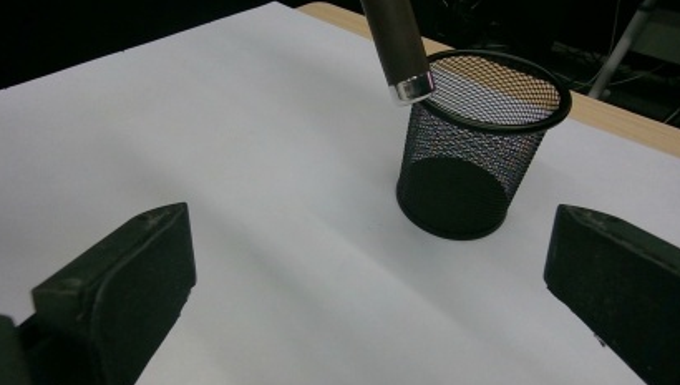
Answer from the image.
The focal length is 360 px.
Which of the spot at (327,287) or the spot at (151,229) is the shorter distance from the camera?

spot at (151,229)

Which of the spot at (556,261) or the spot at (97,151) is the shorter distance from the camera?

spot at (556,261)

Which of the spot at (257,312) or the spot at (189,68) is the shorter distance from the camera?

spot at (257,312)

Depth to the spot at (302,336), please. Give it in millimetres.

205

